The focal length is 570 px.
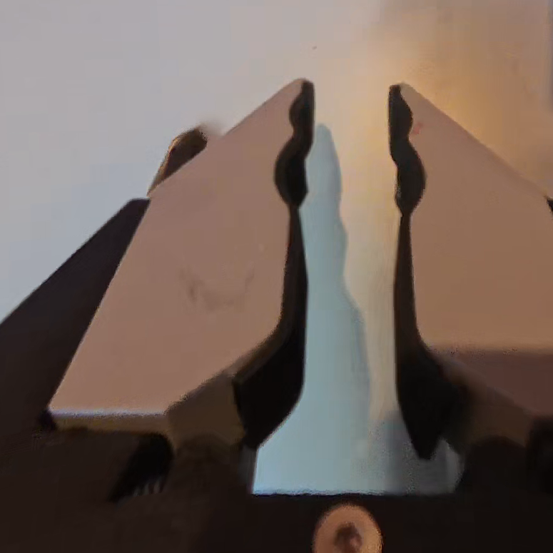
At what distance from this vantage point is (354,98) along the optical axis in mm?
166

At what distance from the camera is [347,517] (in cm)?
5.8

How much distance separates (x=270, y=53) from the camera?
172mm

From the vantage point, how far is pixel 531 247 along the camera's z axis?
3.24 inches
